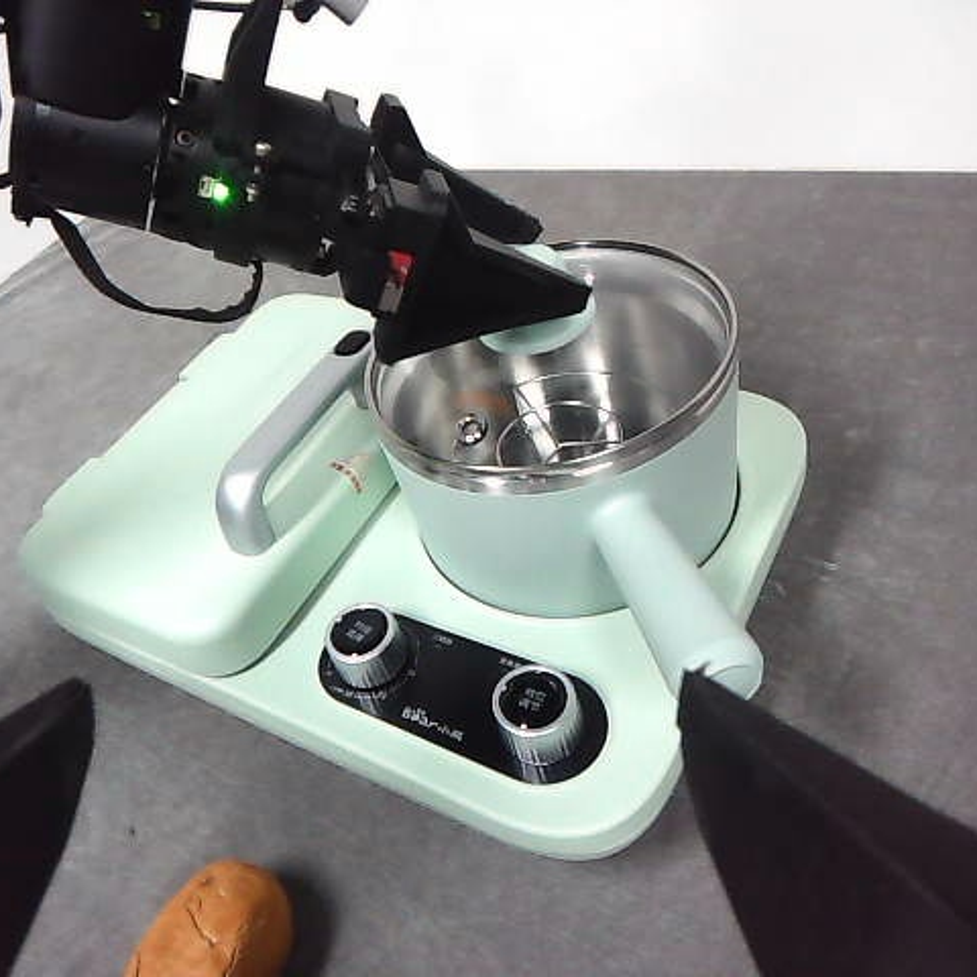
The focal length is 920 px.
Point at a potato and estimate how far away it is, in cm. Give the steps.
Location: (226, 927)
Edge pixels: (155, 918), (290, 918)
Size in pixels = 290 - 155 = 135 px
Actual size ~ 5.3 cm
Depth = focal length * actual size / size in pixels = 920 * 5.3 / 135 = 36.1 cm
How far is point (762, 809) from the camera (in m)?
0.099
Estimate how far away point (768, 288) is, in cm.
61.4
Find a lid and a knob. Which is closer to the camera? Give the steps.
Lid: at (505, 412), depth ~ 40.9 cm
Knob: at (534, 701), depth ~ 35.8 cm
Comparison: 35.8 < 40.9
Closer to the camera: knob
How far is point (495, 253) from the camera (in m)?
0.343
